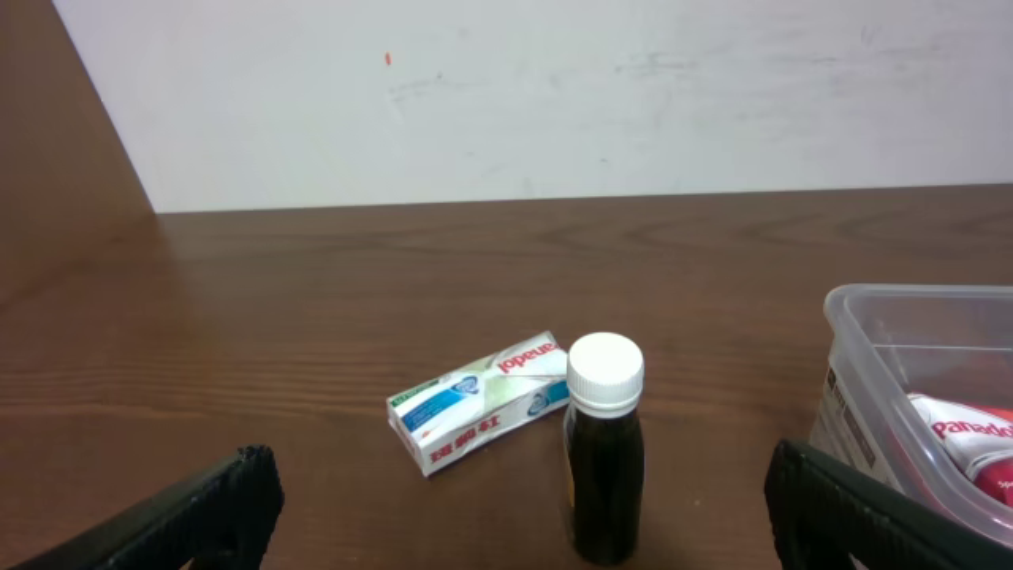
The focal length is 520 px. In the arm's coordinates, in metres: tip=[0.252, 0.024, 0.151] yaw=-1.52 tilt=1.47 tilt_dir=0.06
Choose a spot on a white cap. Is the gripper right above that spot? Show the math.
White cap: pixel (607, 358)
Going straight down, the gripper lands: below the picture
Offset right in the picture ≈ 0.035 m
Offset up in the picture ≈ 0.089 m
Picture right, in the arm's axes = (cos(yaw), sin(yaw)) = (cos(-1.52), sin(-1.52)) = (0.051, -0.999)
Picture up, in the arm's axes = (-sin(yaw), cos(yaw)) = (0.999, 0.051)
Move = offset right · picture right + offset up · picture up = 0.035 · (0.051, -0.999) + 0.089 · (0.999, 0.051) = (0.091, -0.030) m
New position = tip + move = (0.252, 0.024) + (0.091, -0.030) = (0.343, -0.006) m
Distance to move = √(0.091² + (-0.030)²) = 0.096 m
Lined up (within 0.02 m)? 0.096 ≥ 0.02, so no
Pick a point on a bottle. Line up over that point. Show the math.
Bottle: pixel (603, 440)
Going straight down, the gripper lands: below the picture
Offset right in the picture ≈ 0.033 m
Offset up in the picture ≈ 0.074 m
Picture right, in the arm's axes = (cos(yaw), sin(yaw)) = (cos(-1.52), sin(-1.52)) = (0.051, -0.999)
Picture up, in the arm's axes = (-sin(yaw), cos(yaw)) = (0.999, 0.051)
Move = offset right · picture right + offset up · picture up = 0.033 · (0.051, -0.999) + 0.074 · (0.999, 0.051) = (0.076, -0.029) m
New position = tip + move = (0.252, 0.024) + (0.076, -0.029) = (0.328, -0.005) m
Distance to move = √(0.076² + (-0.029)²) = 0.081 m
Already lined up (within 0.02 m)? 0.081 ≥ 0.02, so no
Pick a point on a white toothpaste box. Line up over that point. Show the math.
White toothpaste box: pixel (459, 410)
Going straight down, the gripper lands: below the picture
Offset right in the picture ≈ -0.036 m
Offset up in the picture ≈ 0.145 m
Picture right, in the arm's axes = (cos(yaw), sin(yaw)) = (cos(-1.52), sin(-1.52)) = (0.051, -0.999)
Picture up, in the arm's axes = (-sin(yaw), cos(yaw)) = (0.999, 0.051)
Move = offset right · picture right + offset up · picture up = -0.036 · (0.051, -0.999) + 0.145 · (0.999, 0.051) = (0.143, 0.043) m
New position = tip + move = (0.252, 0.024) + (0.143, 0.043) = (0.395, 0.067) m
Distance to move = √(0.143² + 0.043²) = 0.149 m
Already lined up (within 0.02 m)? 0.149 ≥ 0.02, so no
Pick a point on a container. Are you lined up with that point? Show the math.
Container: pixel (923, 338)
Going straight down, the gripper lands: below the picture
Offset right in the picture ≈ 0.199 m
Offset up in the picture ≈ 0.136 m
Picture right, in the arm's axes = (cos(yaw), sin(yaw)) = (cos(-1.52), sin(-1.52)) = (0.051, -0.999)
Picture up, in the arm's axes = (-sin(yaw), cos(yaw)) = (0.999, 0.051)
Move = offset right · picture right + offset up · picture up = 0.199 · (0.051, -0.999) + 0.136 · (0.999, 0.051) = (0.146, -0.192) m
New position = tip + move = (0.252, 0.024) + (0.146, -0.192) = (0.398, -0.168) m
Distance to move = √(0.146² + (-0.192)²) = 0.241 m
Lined up (within 0.02 m)? 0.241 ≥ 0.02, so no
